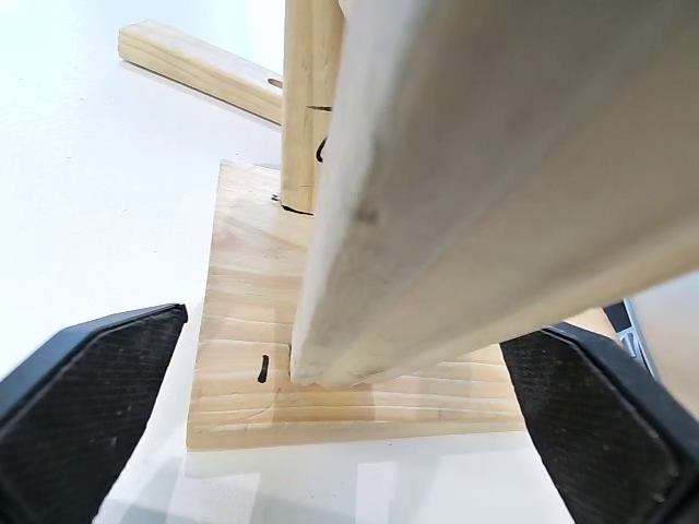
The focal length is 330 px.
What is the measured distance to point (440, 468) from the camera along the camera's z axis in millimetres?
145

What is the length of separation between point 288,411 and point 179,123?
0.208 metres

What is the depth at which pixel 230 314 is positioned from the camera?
129mm

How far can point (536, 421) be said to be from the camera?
0.252 feet

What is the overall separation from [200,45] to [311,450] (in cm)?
29.1

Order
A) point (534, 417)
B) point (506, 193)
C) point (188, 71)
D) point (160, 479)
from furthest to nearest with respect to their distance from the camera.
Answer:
point (188, 71)
point (160, 479)
point (534, 417)
point (506, 193)

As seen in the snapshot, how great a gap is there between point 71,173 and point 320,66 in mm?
145

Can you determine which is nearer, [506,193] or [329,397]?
[506,193]

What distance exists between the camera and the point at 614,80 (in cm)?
3.3

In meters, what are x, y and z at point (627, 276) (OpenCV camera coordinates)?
(0.049, -0.002, 0.059)

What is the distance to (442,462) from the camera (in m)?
0.147

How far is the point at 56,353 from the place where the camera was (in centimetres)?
6.2

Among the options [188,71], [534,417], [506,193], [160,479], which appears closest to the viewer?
[506,193]

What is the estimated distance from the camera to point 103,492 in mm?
67

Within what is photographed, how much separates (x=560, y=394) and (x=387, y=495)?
0.093 m

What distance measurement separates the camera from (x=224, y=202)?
16.5cm

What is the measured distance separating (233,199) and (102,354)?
11.7 centimetres

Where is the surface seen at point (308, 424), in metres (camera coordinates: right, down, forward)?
(-0.014, 0.048, 0.116)

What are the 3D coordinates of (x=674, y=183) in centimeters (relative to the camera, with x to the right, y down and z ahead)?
(4.3, -1.4, 4.4)

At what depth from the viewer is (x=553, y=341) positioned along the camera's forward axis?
71 millimetres

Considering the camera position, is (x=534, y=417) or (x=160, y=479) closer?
(x=534, y=417)
